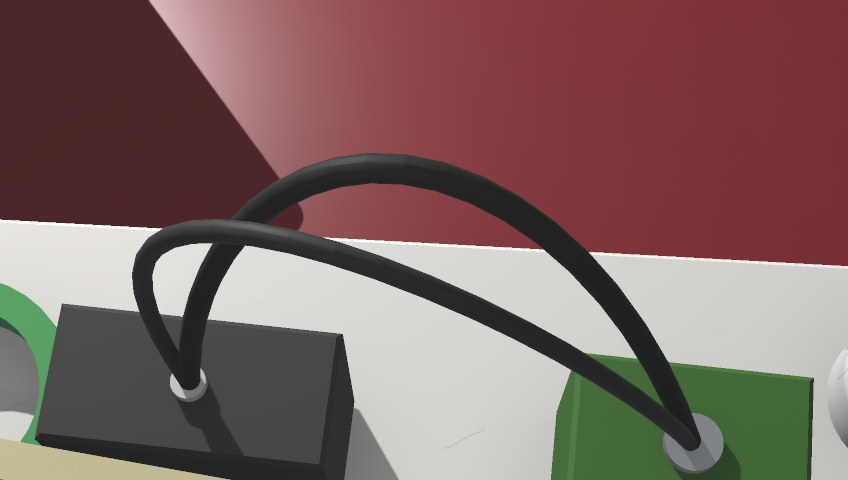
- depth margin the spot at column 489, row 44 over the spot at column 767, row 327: 83.0 cm.
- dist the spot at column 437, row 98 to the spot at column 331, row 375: 94.7 cm.
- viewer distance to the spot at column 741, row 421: 55.9 cm.
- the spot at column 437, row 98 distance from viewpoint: 148.4 cm.
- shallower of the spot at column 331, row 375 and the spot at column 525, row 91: The spot at column 331, row 375.
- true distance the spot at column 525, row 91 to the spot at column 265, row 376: 96.3 cm.
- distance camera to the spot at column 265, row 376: 55.6 cm.
